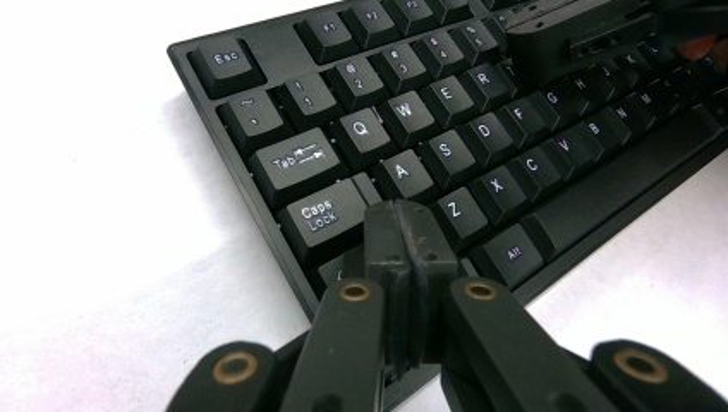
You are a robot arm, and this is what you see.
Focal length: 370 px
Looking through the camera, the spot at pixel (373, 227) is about 0.08 metres away.
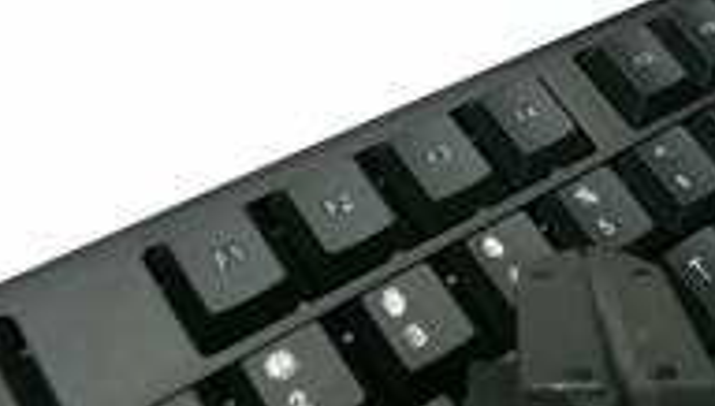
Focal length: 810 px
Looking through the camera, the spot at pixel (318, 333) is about 0.12 metres away.
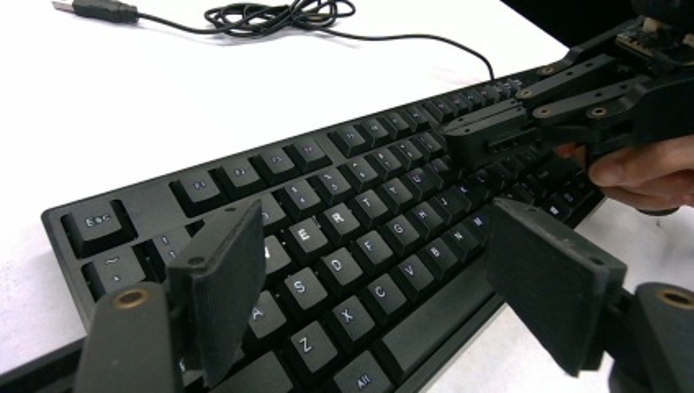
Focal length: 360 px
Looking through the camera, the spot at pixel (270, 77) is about 0.25 metres away.
